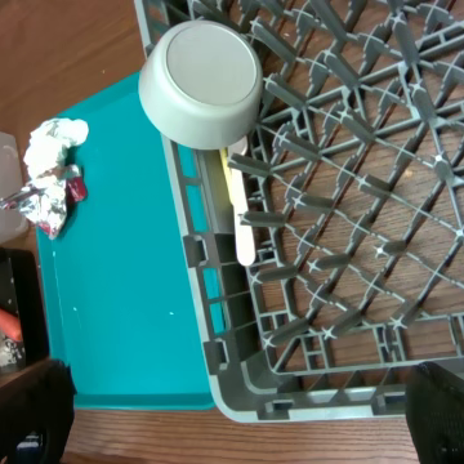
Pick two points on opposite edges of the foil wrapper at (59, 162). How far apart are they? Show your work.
True span ~ 16.1 cm
Opposite edges: (31, 221), (80, 120)
Span in pixels = sqrt((80 - 31)**2 + (221 - 120)**2) = 112 px
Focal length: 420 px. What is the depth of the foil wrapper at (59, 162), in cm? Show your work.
Distance = focal length * true span / span in pixels = 420 * 16.1 / 112 = 60.4 cm
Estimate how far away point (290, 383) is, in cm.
40.5
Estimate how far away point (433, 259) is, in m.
0.359
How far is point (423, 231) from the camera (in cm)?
36.5
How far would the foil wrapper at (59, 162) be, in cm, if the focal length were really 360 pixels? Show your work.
Distance = focal length * true span / span in pixels = 360 * 16.1 / 112 = 51.8 cm
